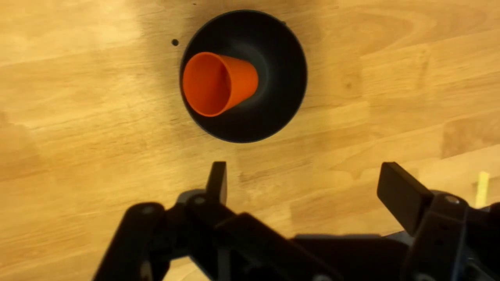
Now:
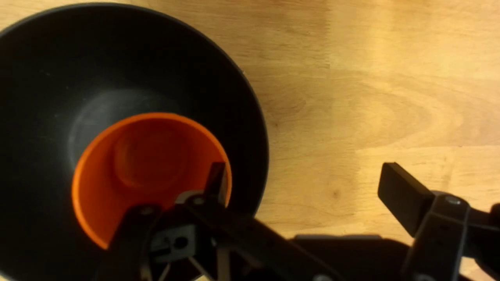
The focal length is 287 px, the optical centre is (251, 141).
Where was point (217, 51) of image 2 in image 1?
[278, 22]
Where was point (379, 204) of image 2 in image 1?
[379, 88]
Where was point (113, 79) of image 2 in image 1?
[223, 42]
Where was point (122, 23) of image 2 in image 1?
[233, 17]
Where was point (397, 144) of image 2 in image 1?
[388, 47]
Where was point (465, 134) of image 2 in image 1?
[439, 32]
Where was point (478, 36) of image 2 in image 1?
out of view
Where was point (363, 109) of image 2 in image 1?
[363, 29]
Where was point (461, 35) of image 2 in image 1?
out of view
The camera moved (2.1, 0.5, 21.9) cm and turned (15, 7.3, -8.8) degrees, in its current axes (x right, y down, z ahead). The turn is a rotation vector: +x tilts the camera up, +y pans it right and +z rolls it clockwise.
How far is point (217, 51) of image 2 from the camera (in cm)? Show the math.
In image 1: (278, 22)
Lens distortion: small
Corrected for the turn = (278, 22) rotated by (-15, -7.3, 8.8) degrees = (252, 106)
Disparity in y = 106 - 51 = 55 px
Pixels from centre = 106 - 141 = -35 px
Depth = (focal length · move down - pixels from centre · move ahead) / disparity = (287 · 0.5 - (-35) · 21.9) / 55 = (143.5 - (-766.5)) / 55 = 910 / 55 = 16.5 cm
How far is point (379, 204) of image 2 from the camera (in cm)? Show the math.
In image 1: (379, 88)
Lens distortion: small
Corrected for the turn = (379, 88) rotated by (-15, -7.3, 8.8) degrees = (337, 181)
Disparity in x = 337 - 379 = -42 px
Pixels from centre = 337 - 251 = 86 px
Depth = (focal length · move right - pixels from centre · move ahead) / disparity = (287 · 2.1 - 86 · 21.9) / (-42) = (602.7 - 1883.4) / (-42) = -1280.7 / (-42) = 30.5 cm
